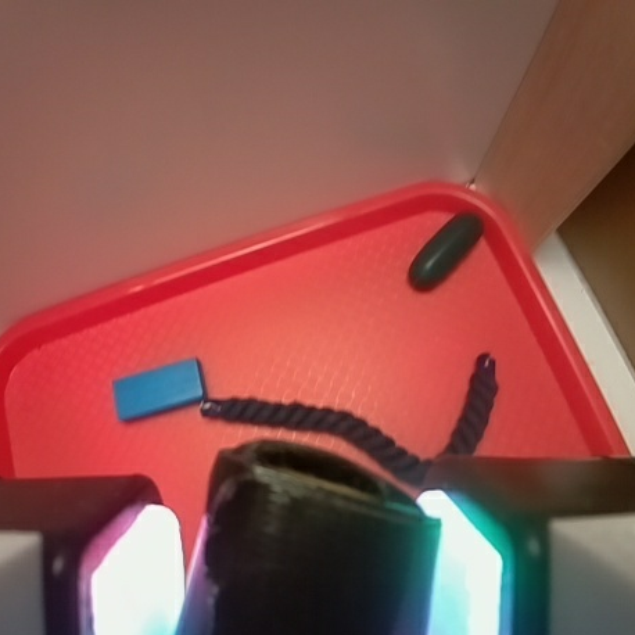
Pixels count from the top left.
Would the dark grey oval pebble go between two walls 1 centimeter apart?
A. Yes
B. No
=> B.
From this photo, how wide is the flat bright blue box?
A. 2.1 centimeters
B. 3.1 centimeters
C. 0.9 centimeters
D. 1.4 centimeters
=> B.
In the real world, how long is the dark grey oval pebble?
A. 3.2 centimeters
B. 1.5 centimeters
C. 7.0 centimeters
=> C.
